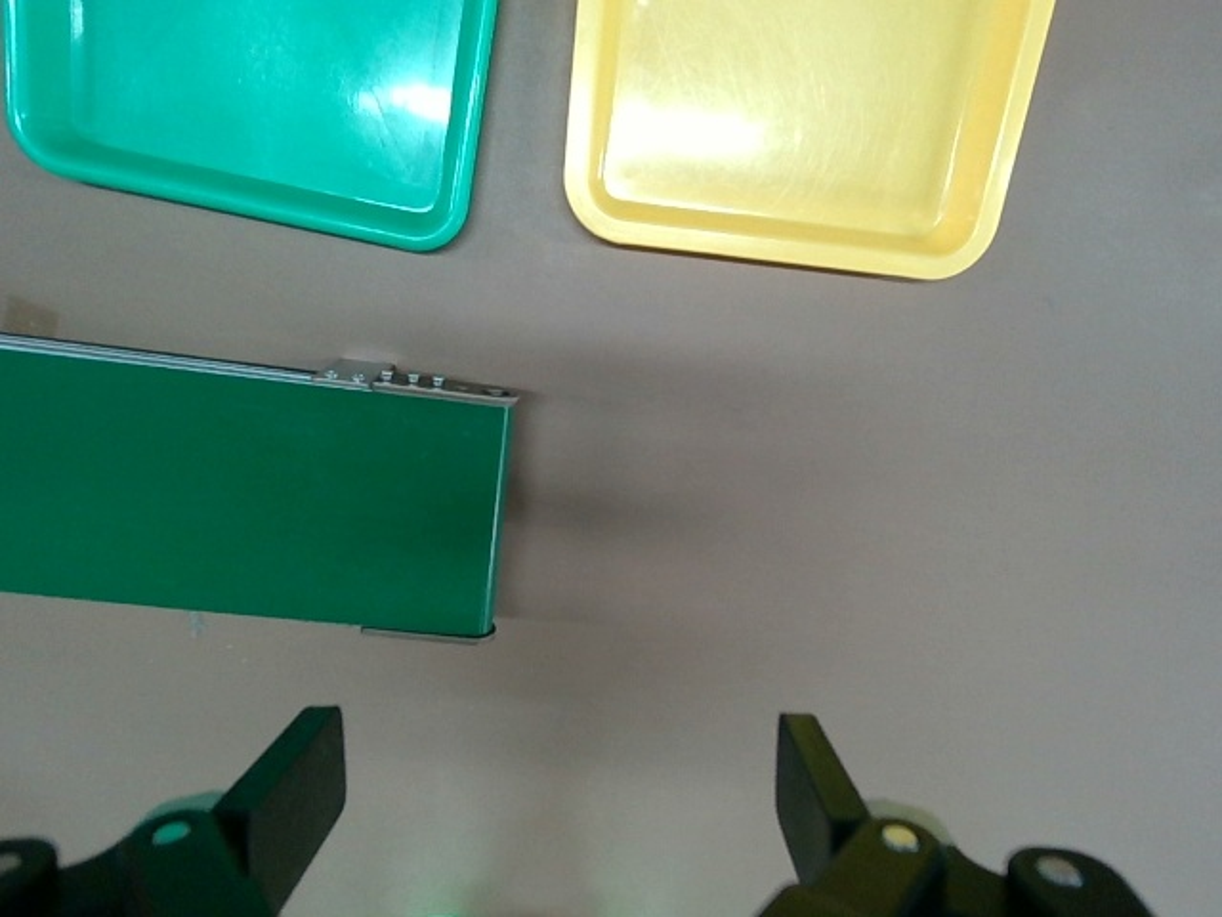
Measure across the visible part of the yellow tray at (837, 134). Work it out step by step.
Physical size ≈ 26.5 cm
Opposite edges: (568, 139), (1018, 139)
Apparent size = 1018 - 568 = 450 px
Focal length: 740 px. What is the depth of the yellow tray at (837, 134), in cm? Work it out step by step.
Depth = focal length × physical size / apparent size = 740 × 26.5 / 450 = 43.6 cm
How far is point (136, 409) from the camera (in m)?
0.41
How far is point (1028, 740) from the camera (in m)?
0.60
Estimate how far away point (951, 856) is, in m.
0.10
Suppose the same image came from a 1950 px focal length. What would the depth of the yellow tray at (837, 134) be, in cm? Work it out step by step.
Depth = focal length × physical size / apparent size = 1950 × 26.5 / 450 = 114.8 cm
